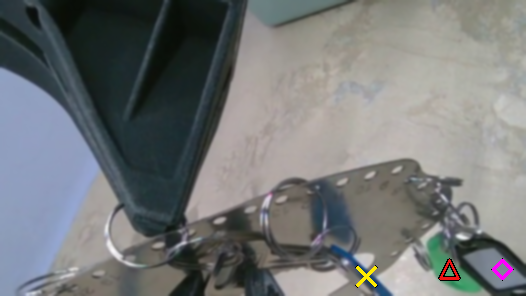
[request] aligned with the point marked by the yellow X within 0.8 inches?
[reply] no
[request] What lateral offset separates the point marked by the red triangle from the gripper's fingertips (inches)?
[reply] It's 3.2 inches to the right.
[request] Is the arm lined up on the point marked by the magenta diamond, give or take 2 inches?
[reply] no
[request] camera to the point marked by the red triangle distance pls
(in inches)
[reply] The depth is 6.6 inches.
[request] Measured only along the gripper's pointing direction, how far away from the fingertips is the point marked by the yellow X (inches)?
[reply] Around 0.3 inches to go.
